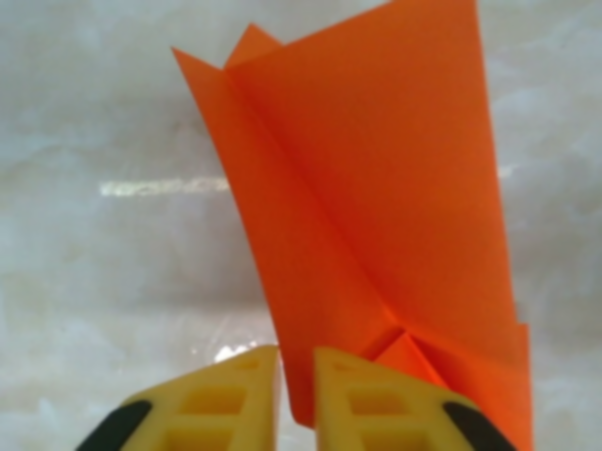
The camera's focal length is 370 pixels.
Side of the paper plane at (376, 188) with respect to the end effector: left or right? Right
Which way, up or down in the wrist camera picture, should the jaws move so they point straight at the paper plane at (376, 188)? Up
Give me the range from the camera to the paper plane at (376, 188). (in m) Roughly 0.110 m
